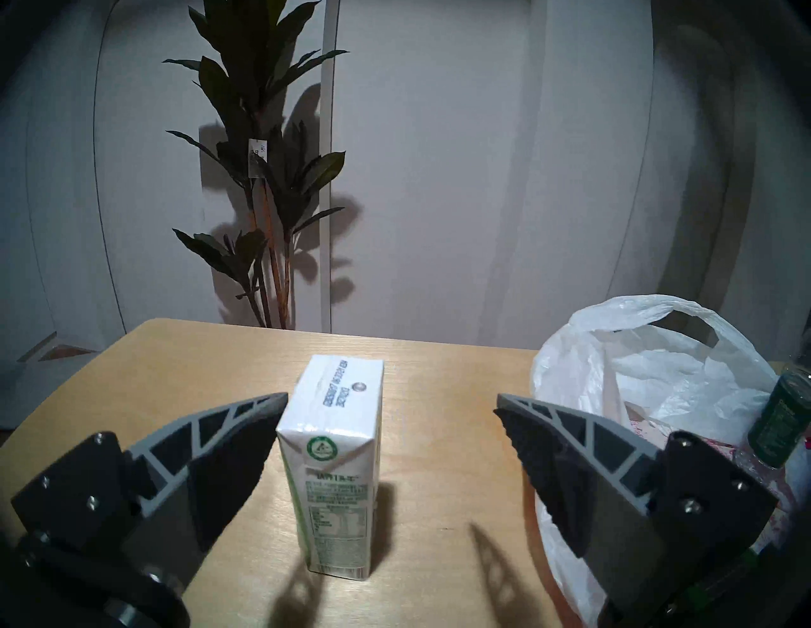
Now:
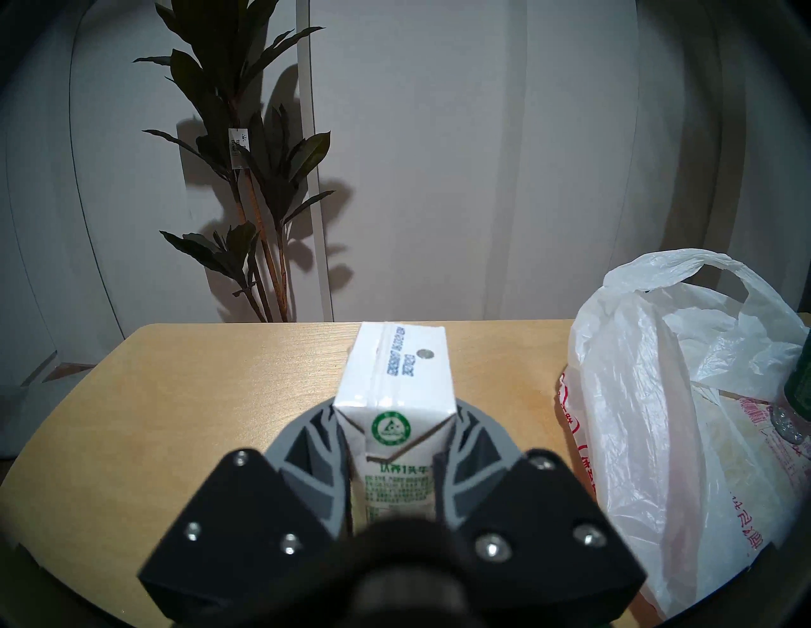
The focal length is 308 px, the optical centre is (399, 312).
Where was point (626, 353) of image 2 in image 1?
[574, 385]
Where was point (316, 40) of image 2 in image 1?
[339, 62]
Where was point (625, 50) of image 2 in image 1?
[638, 92]
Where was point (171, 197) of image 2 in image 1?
[187, 197]
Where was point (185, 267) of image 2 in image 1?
[192, 266]
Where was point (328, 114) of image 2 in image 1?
[344, 134]
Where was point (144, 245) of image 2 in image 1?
[155, 240]
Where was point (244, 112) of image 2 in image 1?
[265, 125]
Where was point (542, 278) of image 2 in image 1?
[539, 309]
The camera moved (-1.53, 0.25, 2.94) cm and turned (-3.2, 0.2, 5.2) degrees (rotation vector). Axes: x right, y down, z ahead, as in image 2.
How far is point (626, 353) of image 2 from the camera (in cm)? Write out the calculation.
In image 1: (574, 385)
Lens distortion: too large to triangulate
Depth by eye ~ 17.2 cm
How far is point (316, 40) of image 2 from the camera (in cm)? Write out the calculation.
In image 1: (339, 62)
Lens distortion: too large to triangulate
Depth by eye ~ 104.2 cm
